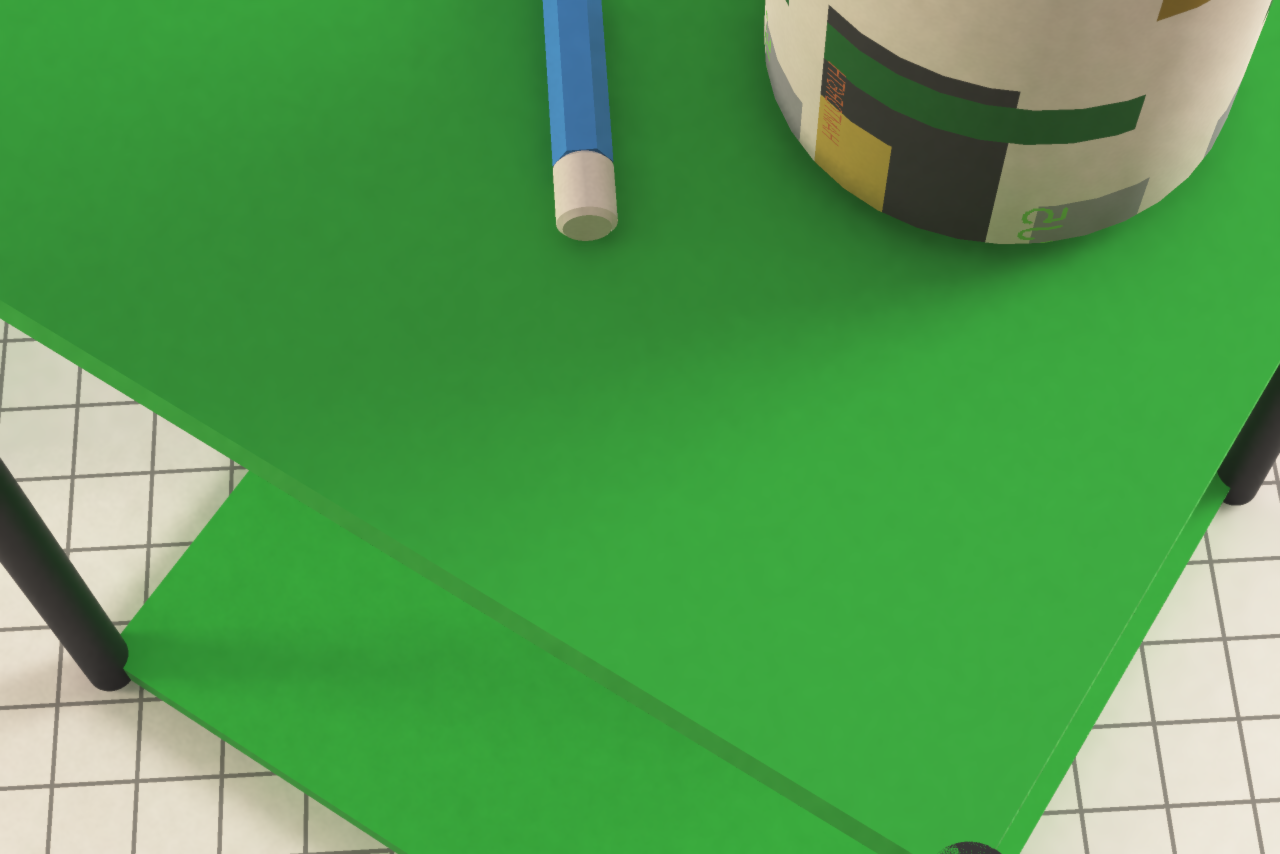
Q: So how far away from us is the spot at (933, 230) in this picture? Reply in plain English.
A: About 14.0 inches from the camera.
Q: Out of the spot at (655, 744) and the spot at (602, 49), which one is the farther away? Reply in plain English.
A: I'd go with the spot at (655, 744).
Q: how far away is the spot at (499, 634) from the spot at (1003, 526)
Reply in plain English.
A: My estimate is 11.5 inches.
